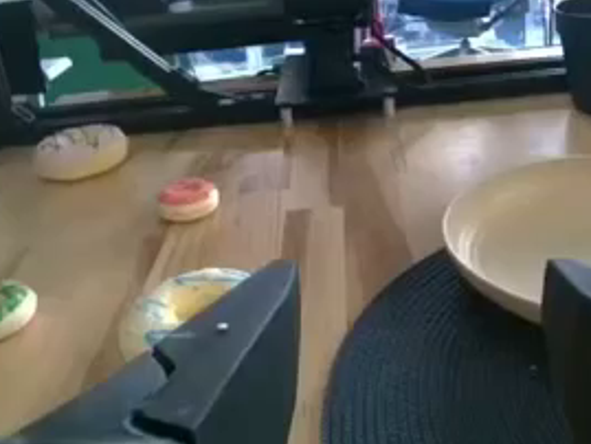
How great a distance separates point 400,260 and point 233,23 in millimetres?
659

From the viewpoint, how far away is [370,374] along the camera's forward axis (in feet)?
1.211

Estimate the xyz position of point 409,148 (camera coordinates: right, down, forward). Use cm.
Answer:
(10.5, -6.7, 64.0)

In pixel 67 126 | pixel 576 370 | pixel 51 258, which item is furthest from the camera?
pixel 67 126

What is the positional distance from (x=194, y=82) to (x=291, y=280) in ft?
2.306

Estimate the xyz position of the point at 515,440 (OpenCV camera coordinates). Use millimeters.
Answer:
(97, 96, 313)

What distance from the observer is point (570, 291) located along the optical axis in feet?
0.304

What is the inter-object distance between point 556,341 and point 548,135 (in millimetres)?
574

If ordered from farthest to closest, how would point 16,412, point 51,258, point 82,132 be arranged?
1. point 82,132
2. point 51,258
3. point 16,412

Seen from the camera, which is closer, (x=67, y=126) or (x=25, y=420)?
(x=25, y=420)

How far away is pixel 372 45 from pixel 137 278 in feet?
1.359

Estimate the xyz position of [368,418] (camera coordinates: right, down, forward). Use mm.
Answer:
(35, 92, 342)

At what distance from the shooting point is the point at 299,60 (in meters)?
0.842

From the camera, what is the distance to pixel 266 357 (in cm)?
8.5

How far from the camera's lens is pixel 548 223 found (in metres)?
0.461

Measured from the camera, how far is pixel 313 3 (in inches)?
27.04

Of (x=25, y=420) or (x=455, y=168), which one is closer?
(x=25, y=420)

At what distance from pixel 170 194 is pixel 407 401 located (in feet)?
0.951

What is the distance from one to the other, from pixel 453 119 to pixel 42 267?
15.70 inches

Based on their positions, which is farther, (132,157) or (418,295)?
(132,157)

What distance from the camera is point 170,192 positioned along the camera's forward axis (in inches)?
22.55

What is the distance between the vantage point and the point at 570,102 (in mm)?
701

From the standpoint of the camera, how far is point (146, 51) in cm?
76.5
